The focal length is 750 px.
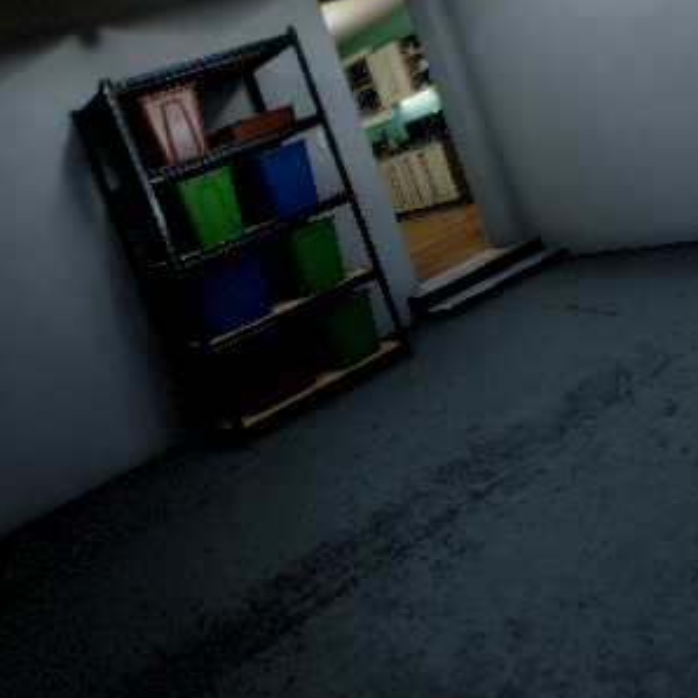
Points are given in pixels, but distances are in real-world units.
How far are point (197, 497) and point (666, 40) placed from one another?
3.61m

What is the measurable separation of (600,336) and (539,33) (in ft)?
7.61

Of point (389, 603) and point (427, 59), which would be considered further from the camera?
point (427, 59)

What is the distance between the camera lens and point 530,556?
2287 millimetres

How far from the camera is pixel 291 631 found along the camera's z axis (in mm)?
2259

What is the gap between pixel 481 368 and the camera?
394 centimetres

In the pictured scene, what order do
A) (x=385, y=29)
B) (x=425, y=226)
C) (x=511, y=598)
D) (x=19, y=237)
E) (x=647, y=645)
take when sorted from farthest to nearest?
(x=385, y=29) > (x=425, y=226) > (x=19, y=237) > (x=511, y=598) > (x=647, y=645)

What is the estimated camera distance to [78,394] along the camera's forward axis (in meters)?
4.00

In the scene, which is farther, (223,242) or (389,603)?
(223,242)

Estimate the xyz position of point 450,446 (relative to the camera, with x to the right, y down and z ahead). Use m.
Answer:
(0.37, 0.37, 3.16)

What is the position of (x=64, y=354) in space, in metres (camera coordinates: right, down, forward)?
(-1.58, 0.03, 3.95)

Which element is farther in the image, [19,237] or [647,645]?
[19,237]

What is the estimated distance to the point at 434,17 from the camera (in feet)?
17.8

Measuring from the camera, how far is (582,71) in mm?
4956

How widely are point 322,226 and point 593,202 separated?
209 cm

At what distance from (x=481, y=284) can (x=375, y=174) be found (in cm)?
105

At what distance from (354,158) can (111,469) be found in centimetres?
257

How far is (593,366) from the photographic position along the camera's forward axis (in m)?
3.50

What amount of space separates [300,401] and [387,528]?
152cm

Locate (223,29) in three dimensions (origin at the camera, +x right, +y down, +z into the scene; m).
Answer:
(-0.78, -2.01, 4.48)

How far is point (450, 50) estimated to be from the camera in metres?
5.52

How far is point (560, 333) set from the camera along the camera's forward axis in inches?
160

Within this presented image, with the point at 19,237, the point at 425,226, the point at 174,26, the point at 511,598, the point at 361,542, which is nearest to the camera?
the point at 511,598
